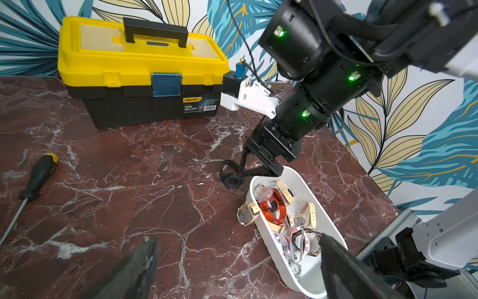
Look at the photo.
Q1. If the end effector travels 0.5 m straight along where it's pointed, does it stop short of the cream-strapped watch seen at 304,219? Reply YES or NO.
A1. NO

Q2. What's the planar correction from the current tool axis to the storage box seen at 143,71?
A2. The in-plane displacement from the gripper axis to the storage box seen at 143,71 amounts to 20.2 cm to the left and 6.6 cm up.

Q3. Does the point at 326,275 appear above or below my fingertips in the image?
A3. In the image, the point at 326,275 is below the fingertips.

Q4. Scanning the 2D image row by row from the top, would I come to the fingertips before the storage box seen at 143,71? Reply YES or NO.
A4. NO.

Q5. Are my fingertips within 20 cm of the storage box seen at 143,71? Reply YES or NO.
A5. NO

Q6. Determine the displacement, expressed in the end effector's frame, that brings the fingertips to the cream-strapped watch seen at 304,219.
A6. It's 16.5 cm to the right, 24.8 cm down and 23.6 cm forward.

